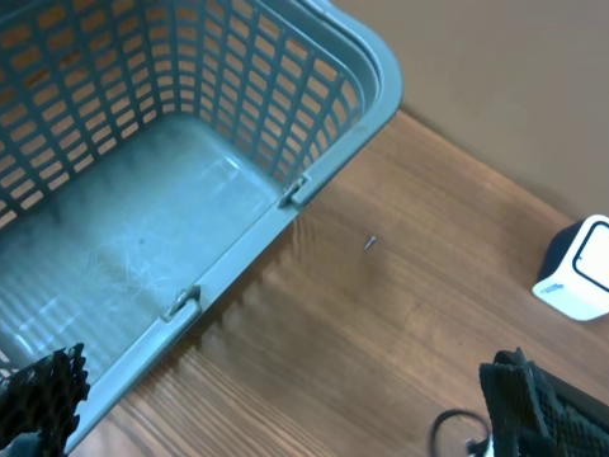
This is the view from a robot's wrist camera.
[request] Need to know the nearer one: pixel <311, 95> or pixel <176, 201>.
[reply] pixel <311, 95>
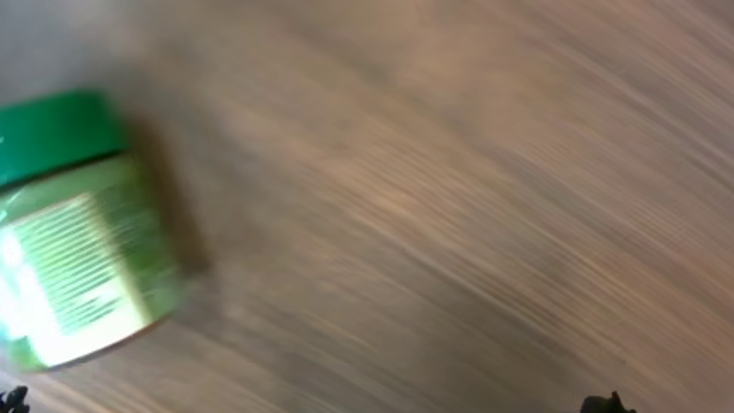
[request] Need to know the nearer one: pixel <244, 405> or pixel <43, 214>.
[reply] pixel <43, 214>
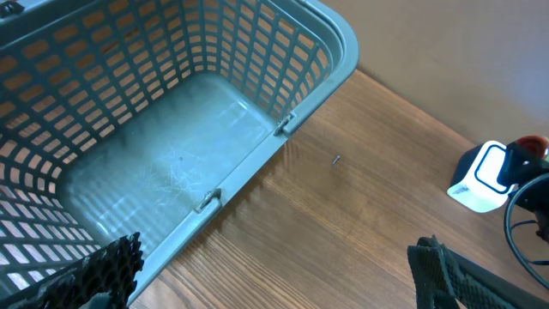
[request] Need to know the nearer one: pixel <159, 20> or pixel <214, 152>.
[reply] pixel <159, 20>
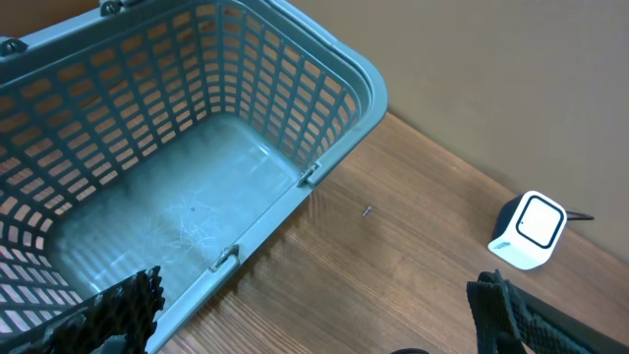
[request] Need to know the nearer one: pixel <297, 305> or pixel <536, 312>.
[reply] pixel <536, 312>
